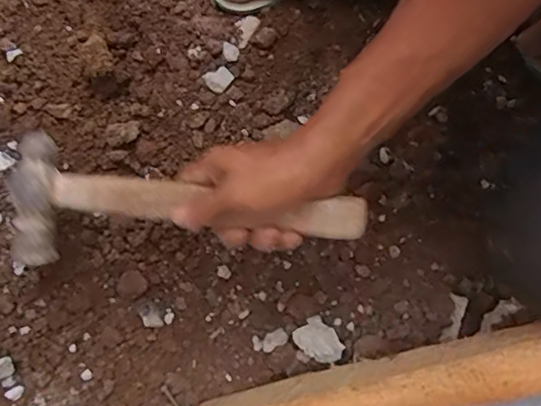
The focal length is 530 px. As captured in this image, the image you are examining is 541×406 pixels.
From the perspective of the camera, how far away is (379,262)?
21.79 inches

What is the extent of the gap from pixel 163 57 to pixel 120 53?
5.6 cm

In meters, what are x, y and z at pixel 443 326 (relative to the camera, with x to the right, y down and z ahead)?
(0.162, 0.111, 0.533)

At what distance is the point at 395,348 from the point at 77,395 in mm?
324

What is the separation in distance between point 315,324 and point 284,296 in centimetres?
4.1

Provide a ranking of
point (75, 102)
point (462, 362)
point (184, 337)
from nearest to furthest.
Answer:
1. point (462, 362)
2. point (75, 102)
3. point (184, 337)

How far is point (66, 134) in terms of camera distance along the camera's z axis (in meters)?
0.564

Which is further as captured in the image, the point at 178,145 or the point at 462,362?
the point at 178,145

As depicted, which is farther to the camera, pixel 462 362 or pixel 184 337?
pixel 184 337

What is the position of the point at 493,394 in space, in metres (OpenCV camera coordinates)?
(0.156, 0.130, 0.407)

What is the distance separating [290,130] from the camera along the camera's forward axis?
0.562 m

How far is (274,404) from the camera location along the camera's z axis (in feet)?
1.654

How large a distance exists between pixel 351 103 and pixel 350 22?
0.240 metres

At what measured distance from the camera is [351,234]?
0.415 metres

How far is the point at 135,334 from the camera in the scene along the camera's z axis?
60.7 centimetres

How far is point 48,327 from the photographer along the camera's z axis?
1.887 ft

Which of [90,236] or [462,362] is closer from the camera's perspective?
[462,362]

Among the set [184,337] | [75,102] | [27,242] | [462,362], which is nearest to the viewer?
[462,362]

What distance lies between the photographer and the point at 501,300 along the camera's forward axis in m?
0.556

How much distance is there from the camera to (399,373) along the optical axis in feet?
1.456

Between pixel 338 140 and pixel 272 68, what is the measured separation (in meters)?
0.212

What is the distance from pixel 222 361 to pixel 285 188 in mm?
288

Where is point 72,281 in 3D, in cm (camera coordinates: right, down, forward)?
(-20.8, 7.8, 57.8)
